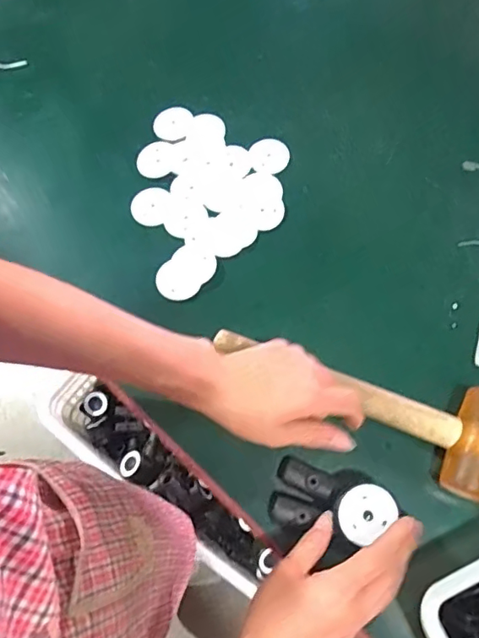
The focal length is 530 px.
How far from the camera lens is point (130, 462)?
103.7cm

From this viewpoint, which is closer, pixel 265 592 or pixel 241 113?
pixel 265 592

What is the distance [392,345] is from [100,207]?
1.163 ft

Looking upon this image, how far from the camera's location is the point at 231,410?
399mm

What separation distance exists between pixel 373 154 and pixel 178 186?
23.2cm

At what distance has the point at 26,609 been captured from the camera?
12.00 inches

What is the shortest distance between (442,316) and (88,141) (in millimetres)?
463

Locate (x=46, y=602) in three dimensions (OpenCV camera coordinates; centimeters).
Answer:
(-11.1, 16.5, 31.4)

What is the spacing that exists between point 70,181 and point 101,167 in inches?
1.56

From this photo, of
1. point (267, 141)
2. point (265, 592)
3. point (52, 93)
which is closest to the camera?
point (265, 592)

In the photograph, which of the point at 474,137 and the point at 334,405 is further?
the point at 474,137

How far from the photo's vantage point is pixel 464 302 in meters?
0.54

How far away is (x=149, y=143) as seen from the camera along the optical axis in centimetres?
63.9

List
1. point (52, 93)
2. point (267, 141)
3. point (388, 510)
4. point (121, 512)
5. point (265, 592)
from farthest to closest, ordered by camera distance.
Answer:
point (52, 93) > point (267, 141) > point (121, 512) > point (388, 510) > point (265, 592)

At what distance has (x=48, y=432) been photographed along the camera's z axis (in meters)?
1.03

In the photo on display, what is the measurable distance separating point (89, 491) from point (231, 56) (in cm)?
56.2

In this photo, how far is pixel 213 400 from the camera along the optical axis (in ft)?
1.30

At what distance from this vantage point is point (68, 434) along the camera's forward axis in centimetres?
106.3

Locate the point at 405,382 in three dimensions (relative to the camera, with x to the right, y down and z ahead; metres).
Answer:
(0.164, 0.063, 0.517)

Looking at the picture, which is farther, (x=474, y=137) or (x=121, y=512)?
(x=474, y=137)

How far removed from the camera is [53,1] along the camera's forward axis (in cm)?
71.5

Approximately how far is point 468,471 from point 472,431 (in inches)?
1.34

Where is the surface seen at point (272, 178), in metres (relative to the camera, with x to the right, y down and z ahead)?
(0.038, -0.162, 0.613)
